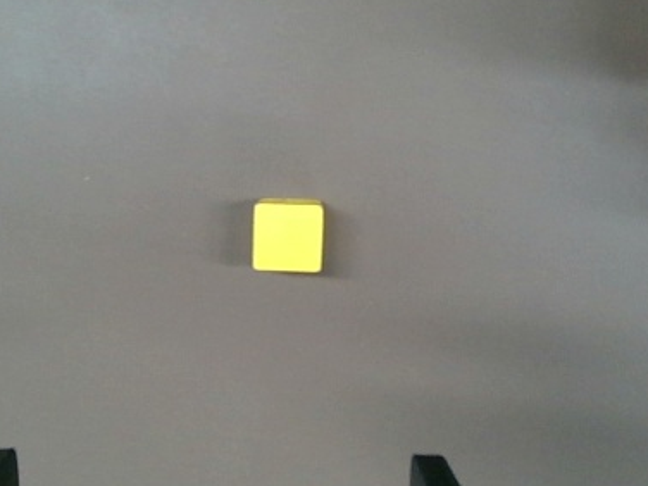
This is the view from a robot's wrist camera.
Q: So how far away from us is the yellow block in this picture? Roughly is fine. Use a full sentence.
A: From where the picture was taken, the yellow block is about 494 mm away.
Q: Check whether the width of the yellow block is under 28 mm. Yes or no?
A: No
